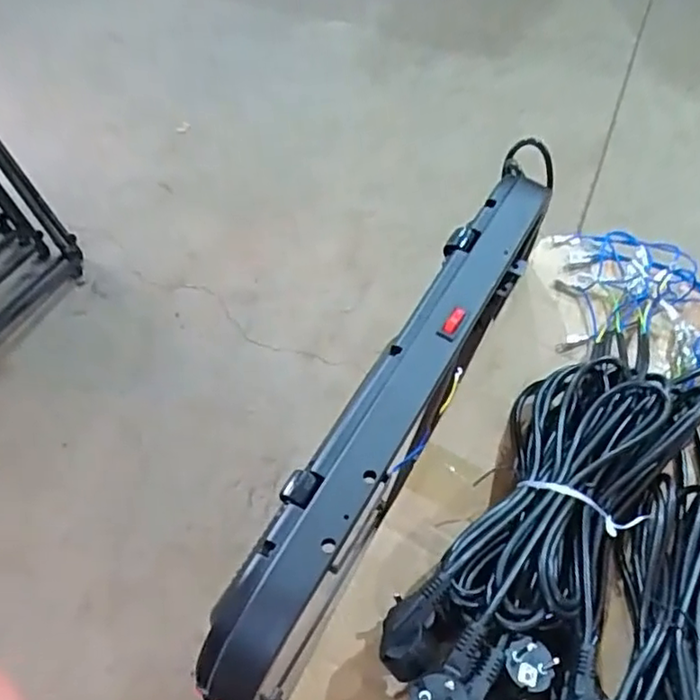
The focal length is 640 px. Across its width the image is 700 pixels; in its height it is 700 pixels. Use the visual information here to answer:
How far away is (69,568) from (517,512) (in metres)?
1.354

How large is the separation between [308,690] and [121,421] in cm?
140.8

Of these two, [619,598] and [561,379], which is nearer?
[619,598]

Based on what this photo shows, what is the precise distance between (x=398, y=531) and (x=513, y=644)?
0.130 metres

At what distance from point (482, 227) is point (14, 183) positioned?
1736 millimetres

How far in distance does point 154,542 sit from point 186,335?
595mm

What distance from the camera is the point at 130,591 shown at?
4.615 feet

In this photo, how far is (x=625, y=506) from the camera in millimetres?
479

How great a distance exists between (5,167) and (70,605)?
117.1cm

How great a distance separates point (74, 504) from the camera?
1591 millimetres

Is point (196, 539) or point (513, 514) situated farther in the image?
point (196, 539)

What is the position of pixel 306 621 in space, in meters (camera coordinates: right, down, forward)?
(-0.033, 0.205, 0.460)

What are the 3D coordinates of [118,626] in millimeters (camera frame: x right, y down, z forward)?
(-504, 605, 1346)

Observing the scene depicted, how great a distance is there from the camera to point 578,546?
17.39 inches

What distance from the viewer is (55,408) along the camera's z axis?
174.0 centimetres

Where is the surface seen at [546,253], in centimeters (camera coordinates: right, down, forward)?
(19.7, -9.3, 65.1)

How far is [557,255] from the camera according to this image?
647 millimetres

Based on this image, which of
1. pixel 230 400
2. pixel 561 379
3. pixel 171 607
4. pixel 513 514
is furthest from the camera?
pixel 230 400

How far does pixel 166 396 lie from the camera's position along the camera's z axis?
175.3 cm

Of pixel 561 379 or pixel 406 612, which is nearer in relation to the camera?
pixel 406 612

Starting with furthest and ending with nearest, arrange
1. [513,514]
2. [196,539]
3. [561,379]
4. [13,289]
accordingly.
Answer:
[13,289], [196,539], [561,379], [513,514]

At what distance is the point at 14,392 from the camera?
1775 mm

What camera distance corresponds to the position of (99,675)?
1.294m
